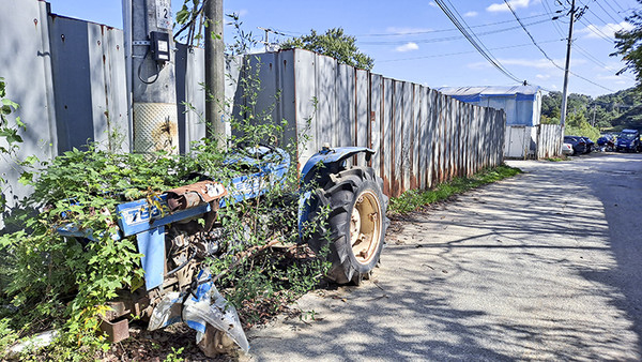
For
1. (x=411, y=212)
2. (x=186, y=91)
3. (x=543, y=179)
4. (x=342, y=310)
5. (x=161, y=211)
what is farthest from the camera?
(x=543, y=179)

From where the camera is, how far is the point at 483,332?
3504 millimetres

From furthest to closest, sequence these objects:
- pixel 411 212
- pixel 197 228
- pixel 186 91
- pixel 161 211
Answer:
pixel 411 212 > pixel 186 91 > pixel 197 228 > pixel 161 211

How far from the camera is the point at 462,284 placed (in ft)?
15.1

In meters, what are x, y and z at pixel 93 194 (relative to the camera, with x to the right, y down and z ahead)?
(-1.45, 0.09, 2.77)

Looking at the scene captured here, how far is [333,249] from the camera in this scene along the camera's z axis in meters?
3.97

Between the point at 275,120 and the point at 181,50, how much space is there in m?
1.42

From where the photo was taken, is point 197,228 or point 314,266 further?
point 314,266

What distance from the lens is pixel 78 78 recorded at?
3.91 metres

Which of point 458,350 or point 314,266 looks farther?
point 314,266

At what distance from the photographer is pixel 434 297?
13.9ft

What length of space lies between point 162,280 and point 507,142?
95.6ft

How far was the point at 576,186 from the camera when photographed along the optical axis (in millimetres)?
12953

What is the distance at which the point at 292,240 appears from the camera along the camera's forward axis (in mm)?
3992

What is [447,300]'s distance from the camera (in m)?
4.18

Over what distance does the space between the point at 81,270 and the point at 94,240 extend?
0.61 feet

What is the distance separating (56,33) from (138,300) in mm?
2474

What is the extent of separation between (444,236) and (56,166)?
5.35m

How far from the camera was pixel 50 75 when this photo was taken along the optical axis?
12.0 ft

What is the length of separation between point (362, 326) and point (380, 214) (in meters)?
1.47

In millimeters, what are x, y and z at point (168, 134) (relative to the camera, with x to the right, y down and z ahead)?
(-1235, -377, 3521)

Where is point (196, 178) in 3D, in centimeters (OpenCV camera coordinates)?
(-92, -2, 321)

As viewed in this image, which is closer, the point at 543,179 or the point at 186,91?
the point at 186,91
